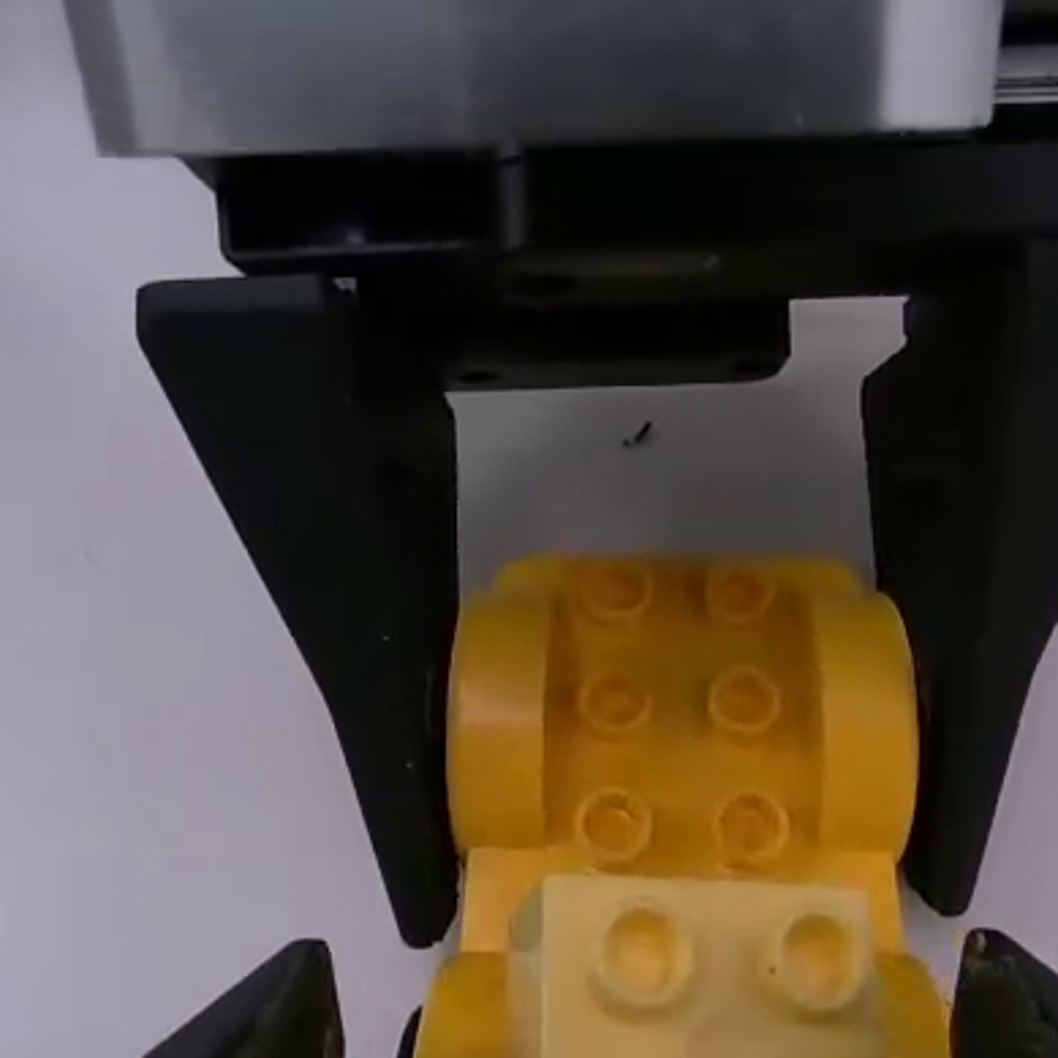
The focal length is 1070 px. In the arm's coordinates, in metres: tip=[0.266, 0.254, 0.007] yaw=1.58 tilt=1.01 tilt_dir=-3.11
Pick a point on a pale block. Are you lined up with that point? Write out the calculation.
Pale block: pixel (711, 1053)
Spot straight below the gripper: (650, 996)
Gap right in the picture ≈ 0.005 m
Gap up in the picture ≈ -0.005 m
Picture right, in the arm's axes = (cos(yaw), sin(yaw)) = (cos(1.58), sin(1.58)) = (-0.009, 1.000)
Picture up, in the arm's axes = (-sin(yaw), cos(yaw)) = (-1.000, -0.009)
Move = gap right · picture right + gap up · picture up = 0.005 · (-0.009, 1.000) + (-0.005) · (-1.000, -0.009) = (0.005, 0.005) m
Target = tip + move = (0.266, 0.254) + (0.005, 0.005) = (0.271, 0.259) m
Length of the move = √(0.005² + 0.005²) = 0.007 m
Lined up (within 0.02 m)? 0.007 < 0.02, so yes
